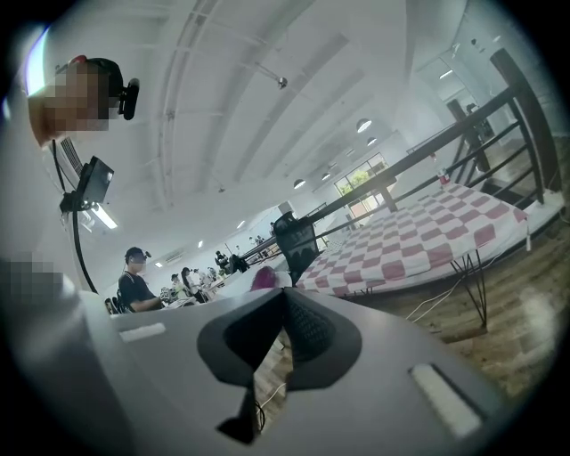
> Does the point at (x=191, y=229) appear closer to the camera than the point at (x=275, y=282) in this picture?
No.
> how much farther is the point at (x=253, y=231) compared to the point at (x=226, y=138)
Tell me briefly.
Something like 2.52 m.
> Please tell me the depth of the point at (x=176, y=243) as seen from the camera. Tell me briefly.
Somewhere near 3.77 m.
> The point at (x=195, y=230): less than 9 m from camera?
Yes.
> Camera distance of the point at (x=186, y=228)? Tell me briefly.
About 4.03 m.
